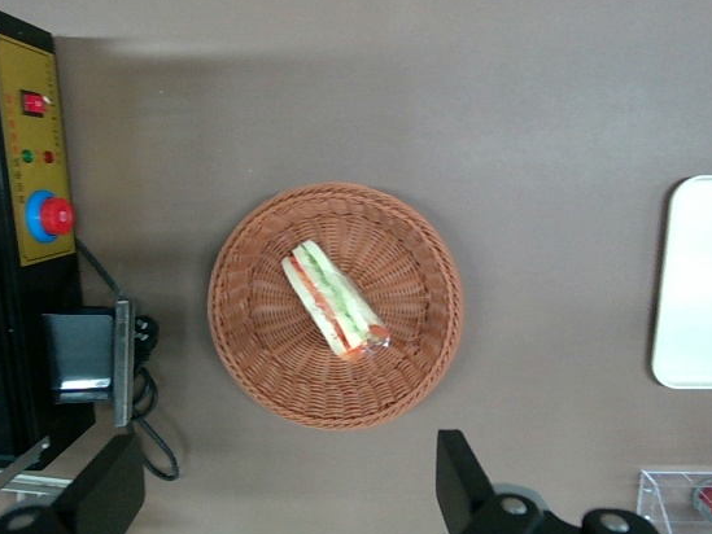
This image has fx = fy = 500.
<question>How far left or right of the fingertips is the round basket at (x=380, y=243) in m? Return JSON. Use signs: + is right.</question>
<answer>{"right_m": 0.039}</answer>
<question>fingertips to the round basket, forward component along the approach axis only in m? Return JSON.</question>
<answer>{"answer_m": 0.446}</answer>
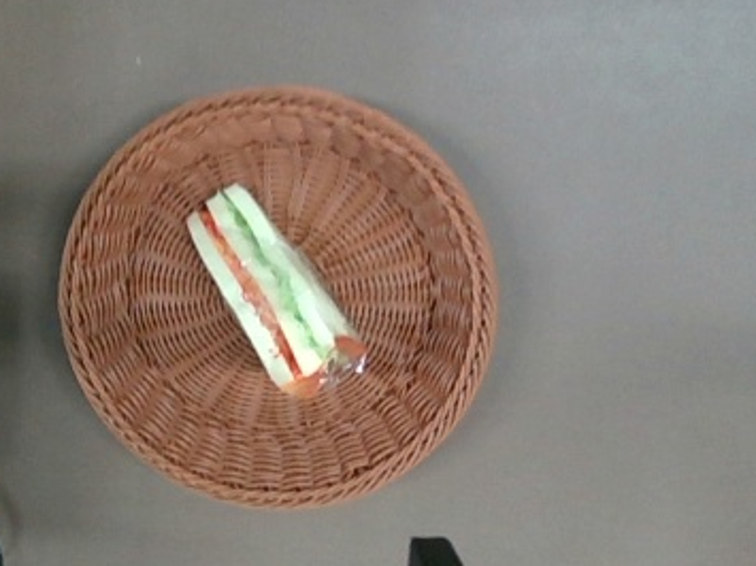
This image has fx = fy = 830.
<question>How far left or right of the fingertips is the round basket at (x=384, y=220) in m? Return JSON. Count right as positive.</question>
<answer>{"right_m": 0.085}</answer>
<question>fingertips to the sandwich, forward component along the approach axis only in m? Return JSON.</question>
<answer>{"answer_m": 0.327}</answer>
